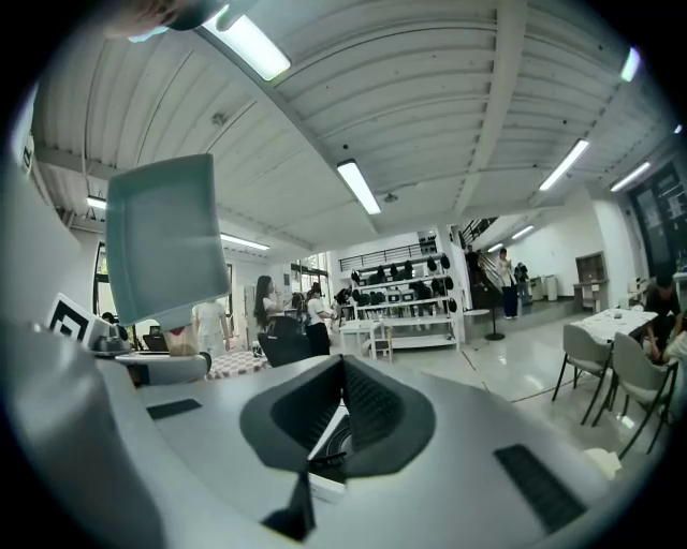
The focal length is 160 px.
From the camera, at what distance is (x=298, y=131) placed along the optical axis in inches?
44.64

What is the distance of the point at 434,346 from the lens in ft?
9.928

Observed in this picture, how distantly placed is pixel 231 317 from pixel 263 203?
133.55 inches

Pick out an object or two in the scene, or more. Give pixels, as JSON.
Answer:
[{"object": "square plate", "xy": [167, 237]}]

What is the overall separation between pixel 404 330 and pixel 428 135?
4233mm

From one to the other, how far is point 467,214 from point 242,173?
14.645 ft

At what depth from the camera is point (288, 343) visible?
1100mm

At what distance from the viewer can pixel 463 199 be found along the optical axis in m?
2.647

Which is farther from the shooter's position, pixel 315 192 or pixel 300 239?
pixel 300 239

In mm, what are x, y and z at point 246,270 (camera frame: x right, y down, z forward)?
(-2994, -129, 4432)

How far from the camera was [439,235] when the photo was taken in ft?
11.067

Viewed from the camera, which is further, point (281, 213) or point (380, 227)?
point (380, 227)

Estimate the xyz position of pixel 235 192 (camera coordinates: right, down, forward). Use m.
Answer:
(-1.671, -1.257, 2.023)

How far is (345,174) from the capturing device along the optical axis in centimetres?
158.2

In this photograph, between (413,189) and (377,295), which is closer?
(413,189)

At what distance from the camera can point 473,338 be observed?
2970 mm

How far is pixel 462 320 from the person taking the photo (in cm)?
284.2

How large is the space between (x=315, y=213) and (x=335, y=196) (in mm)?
611
